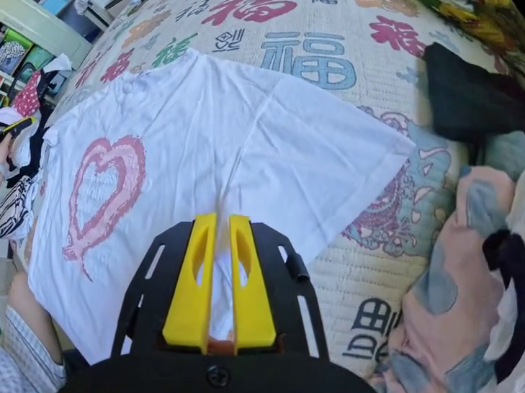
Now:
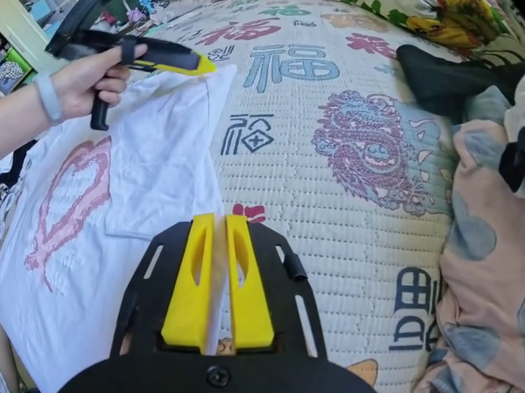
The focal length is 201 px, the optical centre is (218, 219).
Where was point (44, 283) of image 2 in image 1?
[84, 274]
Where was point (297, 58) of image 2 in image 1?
[311, 55]
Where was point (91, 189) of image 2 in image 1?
[115, 195]
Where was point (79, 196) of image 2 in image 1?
[105, 201]
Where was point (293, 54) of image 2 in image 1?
[308, 48]
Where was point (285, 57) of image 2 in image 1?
[299, 52]
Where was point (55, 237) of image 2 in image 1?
[88, 235]
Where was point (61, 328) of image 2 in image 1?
[104, 311]
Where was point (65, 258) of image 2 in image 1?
[102, 256]
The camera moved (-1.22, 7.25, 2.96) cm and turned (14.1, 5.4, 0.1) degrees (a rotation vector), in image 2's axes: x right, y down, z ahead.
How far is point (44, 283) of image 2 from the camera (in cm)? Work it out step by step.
In image 1: (84, 274)
Lens distortion: too large to triangulate
Estimated depth ~ 21.2 cm
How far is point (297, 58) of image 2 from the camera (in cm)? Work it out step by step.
In image 1: (311, 55)
Lens distortion: too large to triangulate
Estimated depth ~ 22.9 cm
